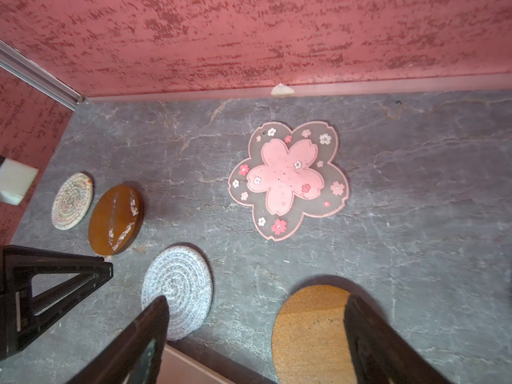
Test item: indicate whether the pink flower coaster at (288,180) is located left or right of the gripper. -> I'm going with right.
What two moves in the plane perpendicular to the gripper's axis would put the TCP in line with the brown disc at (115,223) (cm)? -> The sideways and vertical offset from the gripper's axis to the brown disc at (115,223) is 22.5 centimetres left and 11.5 centimetres down.
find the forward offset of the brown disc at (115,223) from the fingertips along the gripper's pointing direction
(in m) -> 0.223 metres more.
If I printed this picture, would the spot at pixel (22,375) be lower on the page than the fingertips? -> Yes.
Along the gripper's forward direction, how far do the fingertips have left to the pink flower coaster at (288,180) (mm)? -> Looks like 189 millimetres.
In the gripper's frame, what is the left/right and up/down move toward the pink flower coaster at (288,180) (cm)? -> Move the gripper 4.3 centimetres right and 2.7 centimetres down.
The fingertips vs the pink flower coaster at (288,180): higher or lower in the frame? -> In the frame, the fingertips appear lower than the pink flower coaster at (288,180).
